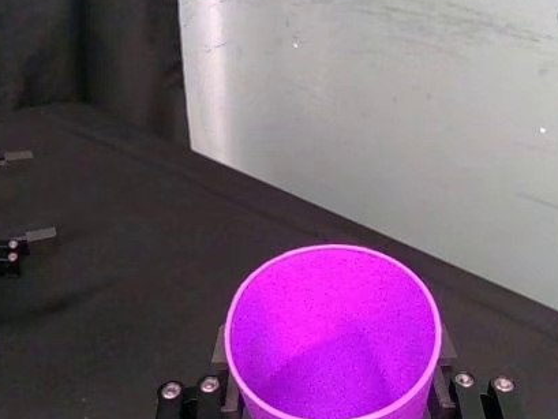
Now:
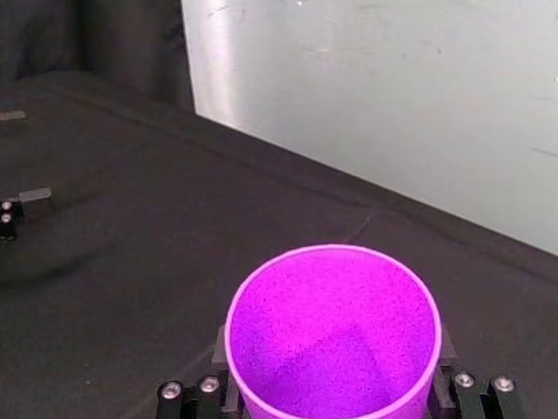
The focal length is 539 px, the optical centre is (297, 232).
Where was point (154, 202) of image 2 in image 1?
[152, 239]
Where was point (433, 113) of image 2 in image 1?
[421, 156]
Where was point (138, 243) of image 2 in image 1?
[135, 280]
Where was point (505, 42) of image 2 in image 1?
[491, 92]
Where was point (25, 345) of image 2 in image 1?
[23, 380]
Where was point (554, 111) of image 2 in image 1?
[537, 158]
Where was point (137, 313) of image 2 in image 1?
[133, 350]
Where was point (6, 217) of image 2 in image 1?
[12, 256]
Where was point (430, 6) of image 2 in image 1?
[420, 54]
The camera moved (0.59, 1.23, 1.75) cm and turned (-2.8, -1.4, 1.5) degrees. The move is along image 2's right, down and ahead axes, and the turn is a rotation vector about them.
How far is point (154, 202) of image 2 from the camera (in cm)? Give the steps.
In image 1: (152, 239)
Lens distortion: small
Corrected for the turn = (152, 239) rotated by (2.8, 1.4, -1.5) degrees = (166, 216)
Shift in y = 216 - 202 = 14 px
Pixels from centre = 216 - 232 = -16 px
Depth = (focal length * move down - pixels from centre * move ahead) / shift = (539 * 1.23 - (-16) * 1.75) / 14 = (662.97 - (-28)) / 14 = 690.97 / 14 = 49.4 cm
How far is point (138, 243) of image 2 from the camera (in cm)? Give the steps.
In image 1: (135, 280)
Lens distortion: small
Corrected for the turn = (135, 280) rotated by (2.8, 1.4, -1.5) degrees = (151, 257)
Shift in y = 257 - 243 = 14 px
Pixels from centre = 257 - 232 = 25 px
Depth = (focal length * move down - pixels from centre * move ahead) / shift = (539 * 1.23 - 25 * 1.75) / 14 = (662.97 - 43.75) / 14 = 619.22 / 14 = 44.2 cm
